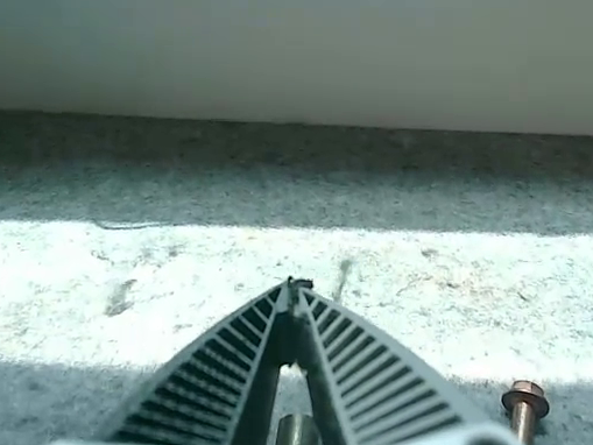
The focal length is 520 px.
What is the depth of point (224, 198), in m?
0.369
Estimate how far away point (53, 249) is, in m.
0.311
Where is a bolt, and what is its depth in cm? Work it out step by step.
Position in the image: (526, 402)
Edge pixels: (512, 418), (547, 404)
Span in the image = sqrt((547 - 512)^2 + (418 - 404)^2) = 38 px
Real span: about 1.8 cm
Depth = focal length * real span / span in the image = 520 * 1.8 / 38 = 24.6 cm
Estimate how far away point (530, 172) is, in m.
0.435
